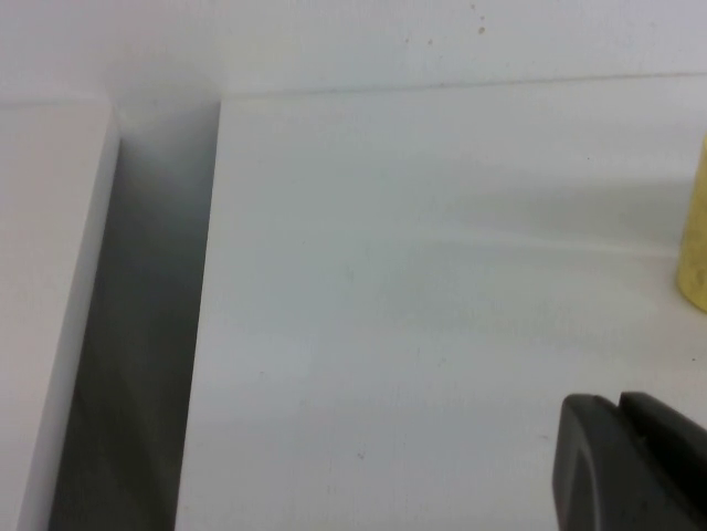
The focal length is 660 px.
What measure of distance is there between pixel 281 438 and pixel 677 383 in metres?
0.194

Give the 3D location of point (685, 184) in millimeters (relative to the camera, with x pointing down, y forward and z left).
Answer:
(-63, 469, -234)

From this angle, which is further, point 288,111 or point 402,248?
point 288,111

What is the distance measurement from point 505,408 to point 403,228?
0.506ft

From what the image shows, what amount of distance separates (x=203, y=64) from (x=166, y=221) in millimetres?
173

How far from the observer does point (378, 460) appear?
29.8cm

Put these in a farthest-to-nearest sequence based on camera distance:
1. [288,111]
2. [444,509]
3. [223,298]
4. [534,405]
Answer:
1. [288,111]
2. [223,298]
3. [534,405]
4. [444,509]

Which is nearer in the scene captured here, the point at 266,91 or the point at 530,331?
the point at 530,331

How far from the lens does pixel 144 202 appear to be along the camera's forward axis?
65.6 cm

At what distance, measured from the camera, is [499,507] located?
0.280 meters

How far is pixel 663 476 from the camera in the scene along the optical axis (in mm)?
84

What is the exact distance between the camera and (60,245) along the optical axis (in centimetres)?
43.1

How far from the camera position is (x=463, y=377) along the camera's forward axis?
335 millimetres

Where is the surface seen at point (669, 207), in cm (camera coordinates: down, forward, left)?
(-4.5, 44.8, -21.3)

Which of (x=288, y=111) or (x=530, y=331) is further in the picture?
(x=288, y=111)

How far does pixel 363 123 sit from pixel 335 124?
0.024 meters

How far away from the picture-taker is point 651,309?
0.371 meters

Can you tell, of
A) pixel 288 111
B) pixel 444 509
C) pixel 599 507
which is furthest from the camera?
pixel 288 111

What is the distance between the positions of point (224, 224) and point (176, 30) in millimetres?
205

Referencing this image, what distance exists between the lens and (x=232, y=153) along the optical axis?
51.4cm

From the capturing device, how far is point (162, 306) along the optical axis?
0.740 meters

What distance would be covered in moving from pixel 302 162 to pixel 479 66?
202mm

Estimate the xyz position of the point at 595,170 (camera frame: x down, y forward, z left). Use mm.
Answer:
(-75, 486, -178)
